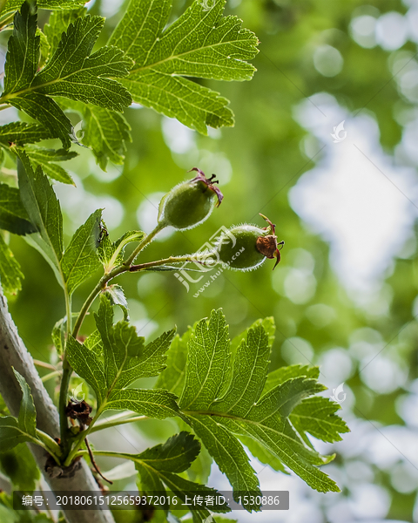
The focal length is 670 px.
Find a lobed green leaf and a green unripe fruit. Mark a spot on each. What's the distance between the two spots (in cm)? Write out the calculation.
Lobed green leaf: at (42, 210), depth: about 13.5 cm
Green unripe fruit: at (248, 246), depth: about 14.3 cm
Offset in the image plane: about 4.3 cm
Depth offset = 14.3 - 13.5 = 0.8 cm
Straight-line distance = sqrt(offset in the image plane^2 + depth offset^2) = sqrt(4.3^2 + 0.8^2) = 4.4 cm
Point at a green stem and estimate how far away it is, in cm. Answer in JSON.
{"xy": [65, 378], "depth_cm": 14.0}
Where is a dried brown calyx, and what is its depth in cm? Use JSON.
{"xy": [269, 242], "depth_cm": 14.4}
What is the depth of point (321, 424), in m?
0.16
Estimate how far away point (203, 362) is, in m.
0.15
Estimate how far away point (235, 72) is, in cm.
15.2
